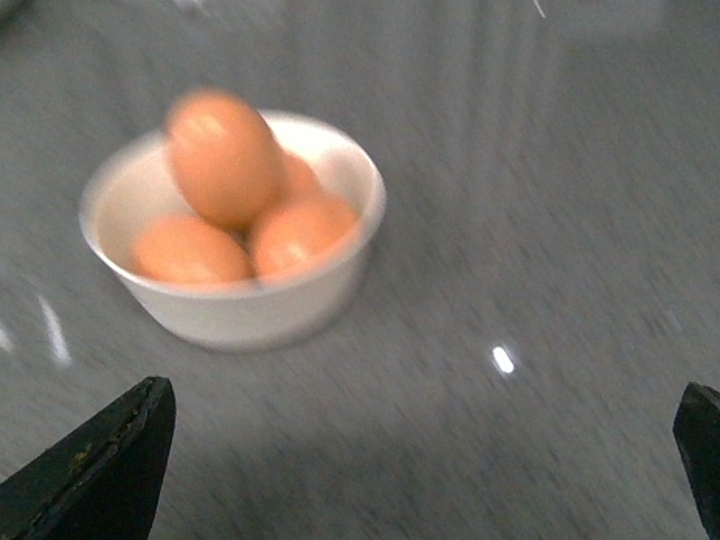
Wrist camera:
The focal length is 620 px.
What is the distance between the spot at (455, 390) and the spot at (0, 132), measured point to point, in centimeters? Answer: 32.7
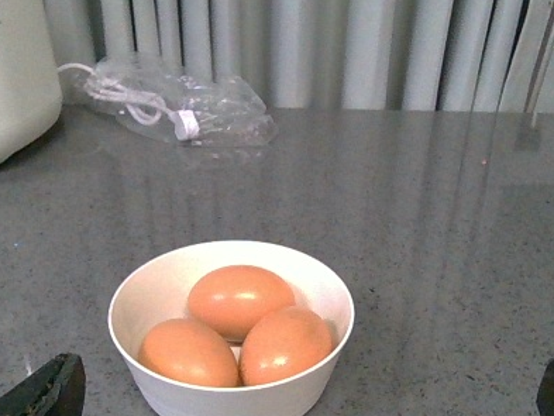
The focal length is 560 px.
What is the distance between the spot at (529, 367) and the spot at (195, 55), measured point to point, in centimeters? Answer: 54.3
